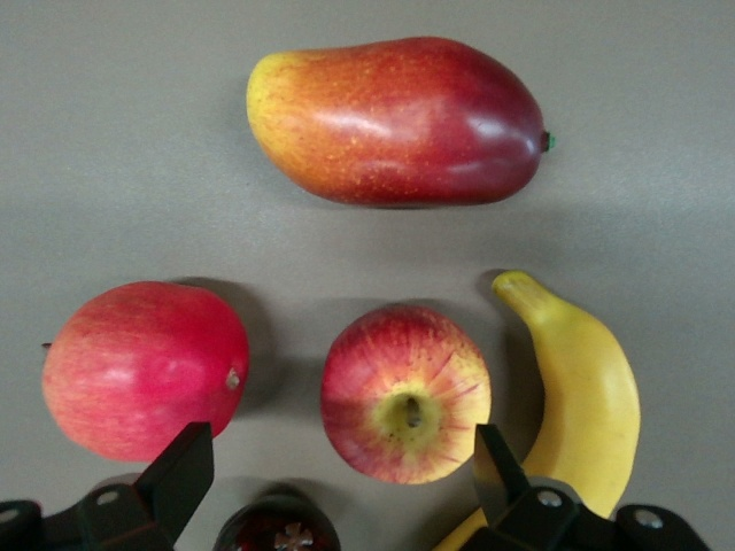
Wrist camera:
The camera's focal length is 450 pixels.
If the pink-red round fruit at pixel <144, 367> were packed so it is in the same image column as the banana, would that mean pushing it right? Yes
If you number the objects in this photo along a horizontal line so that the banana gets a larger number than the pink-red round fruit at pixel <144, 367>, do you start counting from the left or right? Left
